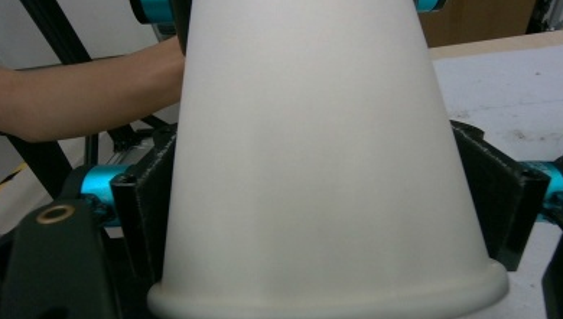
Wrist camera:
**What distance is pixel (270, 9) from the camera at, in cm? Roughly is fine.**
7 cm.

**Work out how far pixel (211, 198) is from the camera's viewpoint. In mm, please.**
The camera is 65 mm from pixel (211, 198).

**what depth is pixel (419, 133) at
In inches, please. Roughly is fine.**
Around 3 in.

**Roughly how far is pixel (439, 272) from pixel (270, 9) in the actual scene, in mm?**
66 mm

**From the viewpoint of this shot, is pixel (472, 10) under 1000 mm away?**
No

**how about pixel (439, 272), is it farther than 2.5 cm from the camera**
Yes

